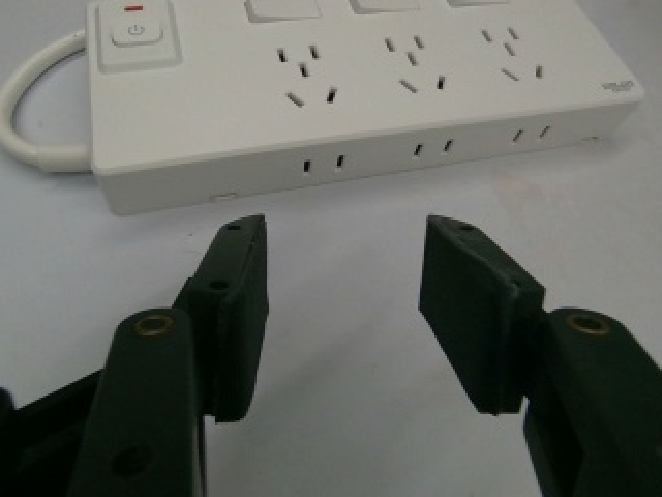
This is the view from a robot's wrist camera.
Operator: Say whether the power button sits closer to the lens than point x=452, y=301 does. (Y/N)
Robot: N
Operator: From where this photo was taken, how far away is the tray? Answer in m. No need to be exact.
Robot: No tray visible
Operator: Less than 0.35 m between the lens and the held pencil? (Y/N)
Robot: Can't see any held pencil
